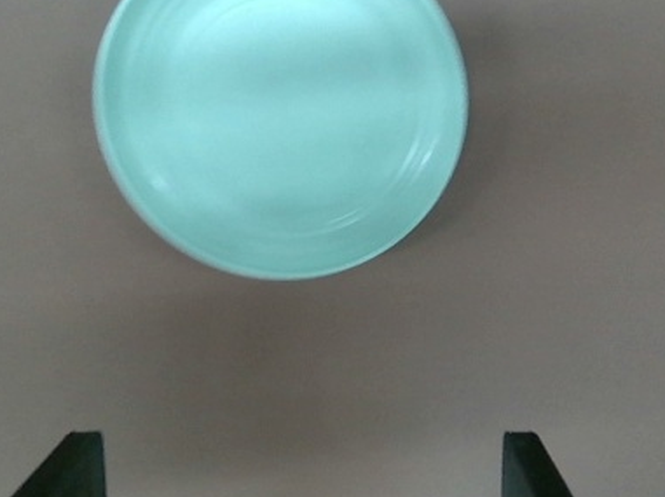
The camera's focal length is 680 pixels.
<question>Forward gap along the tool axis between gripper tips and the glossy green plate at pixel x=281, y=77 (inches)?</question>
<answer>8.7 inches</answer>
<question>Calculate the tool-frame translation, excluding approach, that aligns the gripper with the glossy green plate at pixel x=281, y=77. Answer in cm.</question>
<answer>Left by 2.6 centimeters and up by 10.6 centimeters</answer>
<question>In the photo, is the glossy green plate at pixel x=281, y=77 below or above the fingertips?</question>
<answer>Above</answer>
